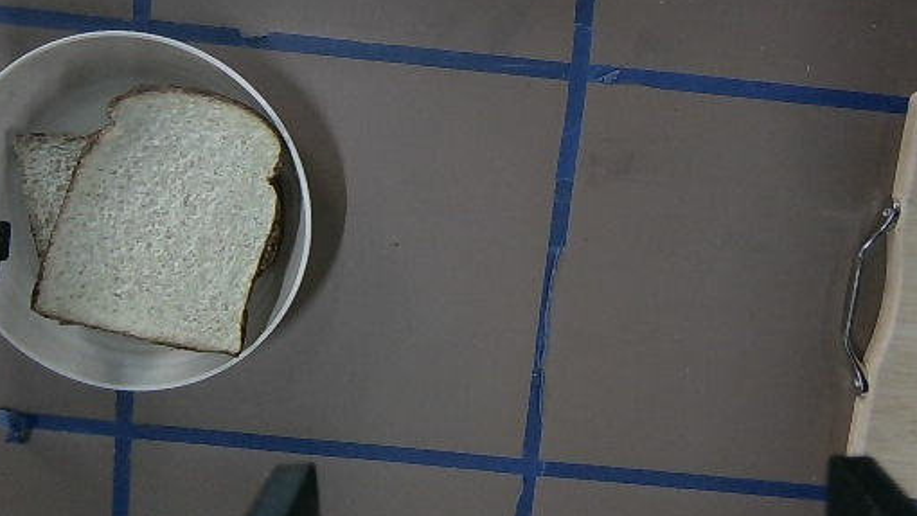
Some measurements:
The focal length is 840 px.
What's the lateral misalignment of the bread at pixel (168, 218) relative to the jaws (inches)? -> 7.3 left
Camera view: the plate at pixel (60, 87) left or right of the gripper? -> left
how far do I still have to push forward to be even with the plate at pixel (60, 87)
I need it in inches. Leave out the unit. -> 12.1
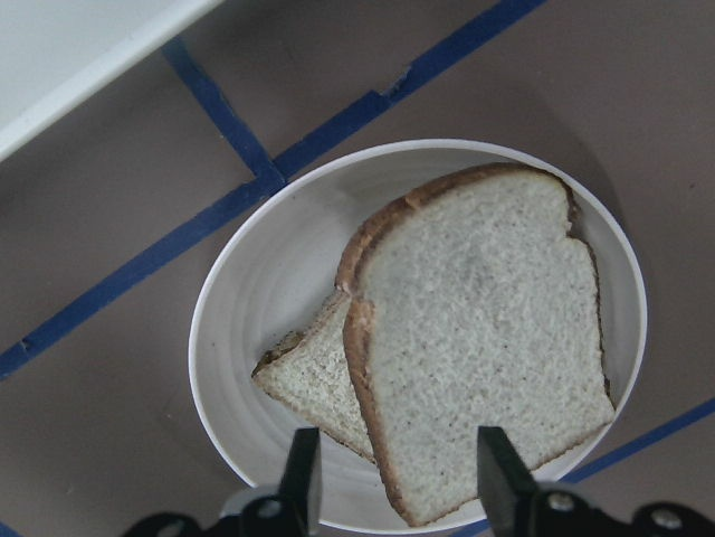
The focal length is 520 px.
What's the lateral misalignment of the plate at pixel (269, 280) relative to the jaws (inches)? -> 2.0 left
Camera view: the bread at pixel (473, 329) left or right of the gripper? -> right
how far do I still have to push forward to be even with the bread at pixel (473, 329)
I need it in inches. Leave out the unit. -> 1.6
